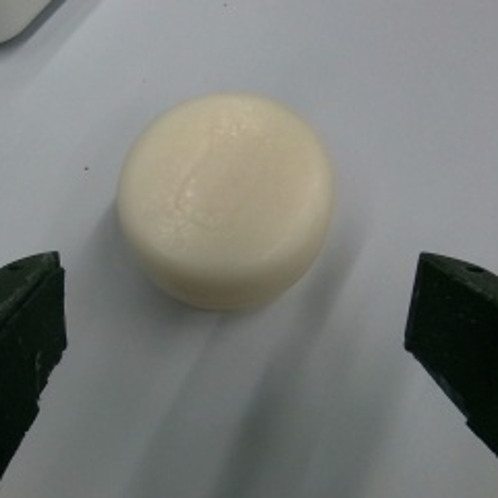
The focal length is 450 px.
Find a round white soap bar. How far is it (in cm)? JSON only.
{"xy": [225, 181], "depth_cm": 12.7}
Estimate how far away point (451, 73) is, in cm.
17.5
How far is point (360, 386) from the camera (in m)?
0.142
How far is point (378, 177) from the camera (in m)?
0.165
